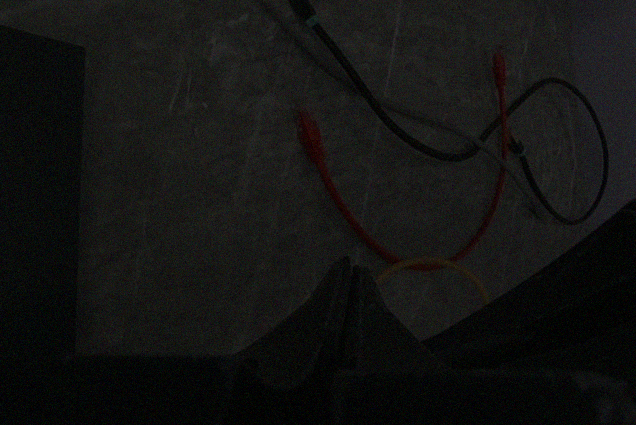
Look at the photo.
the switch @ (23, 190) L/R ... left
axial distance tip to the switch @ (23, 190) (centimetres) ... 5.1
